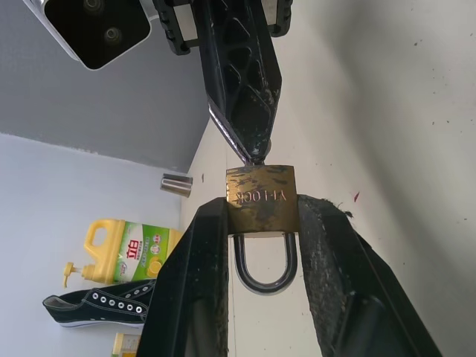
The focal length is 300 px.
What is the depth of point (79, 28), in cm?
12.9
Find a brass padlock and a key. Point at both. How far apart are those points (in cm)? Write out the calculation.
Brass padlock: at (261, 195), depth ≈ 9.6 cm
Key: at (228, 132), depth ≈ 10.6 cm
Gap in the image plane ≈ 2.5 cm
Depth gap = 10.6 - 9.6 = 1.0 cm
Straight-line distance = √(gap in the image plane² + depth gap²) = √(2.5² + 1.0²) = 2.7 cm
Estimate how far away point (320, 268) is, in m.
0.073
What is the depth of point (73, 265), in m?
0.612
